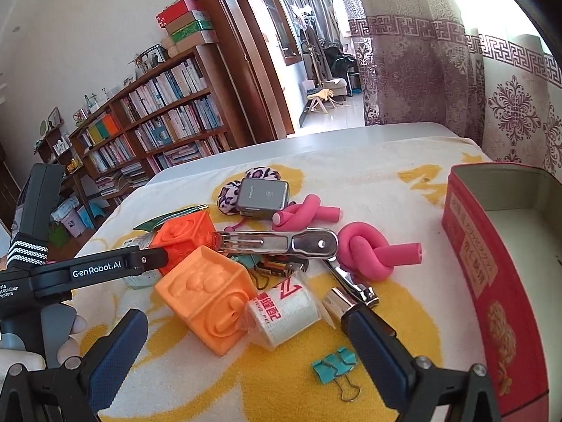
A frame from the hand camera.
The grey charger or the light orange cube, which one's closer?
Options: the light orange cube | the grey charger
the light orange cube
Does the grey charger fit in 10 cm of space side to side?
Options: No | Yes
Yes
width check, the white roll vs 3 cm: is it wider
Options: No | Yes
Yes
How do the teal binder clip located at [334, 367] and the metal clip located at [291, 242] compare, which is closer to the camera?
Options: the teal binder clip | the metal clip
the teal binder clip
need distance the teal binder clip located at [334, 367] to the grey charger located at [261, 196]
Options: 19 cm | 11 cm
19 cm
